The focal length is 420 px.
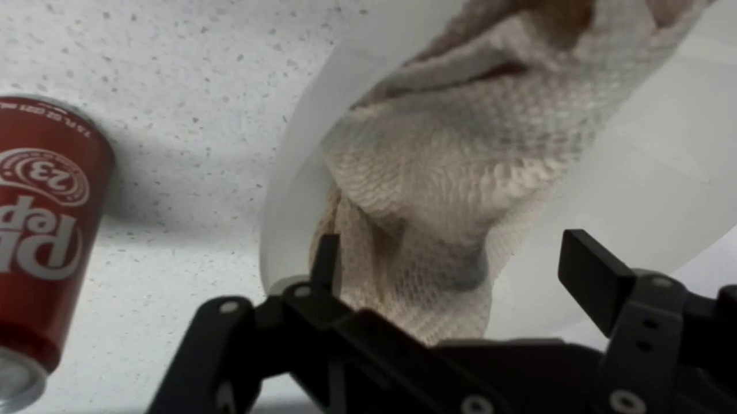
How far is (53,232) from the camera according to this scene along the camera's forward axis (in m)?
0.138

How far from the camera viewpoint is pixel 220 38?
0.166 meters

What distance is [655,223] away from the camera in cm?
21.0

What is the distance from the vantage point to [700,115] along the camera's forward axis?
7.05 inches

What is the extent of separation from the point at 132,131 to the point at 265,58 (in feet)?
0.228

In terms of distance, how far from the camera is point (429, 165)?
136 millimetres

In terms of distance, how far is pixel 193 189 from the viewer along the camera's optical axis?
218 mm

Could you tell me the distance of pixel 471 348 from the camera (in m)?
0.092

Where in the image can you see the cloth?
(426, 167)

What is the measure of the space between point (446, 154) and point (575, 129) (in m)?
0.037

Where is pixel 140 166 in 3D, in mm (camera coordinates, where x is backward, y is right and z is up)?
(-201, -111, 17)

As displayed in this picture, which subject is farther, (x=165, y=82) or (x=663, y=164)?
(x=663, y=164)

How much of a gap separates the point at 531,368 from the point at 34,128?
0.181 meters

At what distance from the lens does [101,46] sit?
0.522ft

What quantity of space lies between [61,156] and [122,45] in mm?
47

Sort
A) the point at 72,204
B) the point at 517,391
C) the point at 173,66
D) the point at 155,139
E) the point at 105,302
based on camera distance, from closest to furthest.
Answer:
the point at 517,391
the point at 72,204
the point at 173,66
the point at 155,139
the point at 105,302

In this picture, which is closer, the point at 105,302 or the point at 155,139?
the point at 155,139

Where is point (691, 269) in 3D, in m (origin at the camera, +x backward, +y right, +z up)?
(-0.432, 0.328, -0.070)
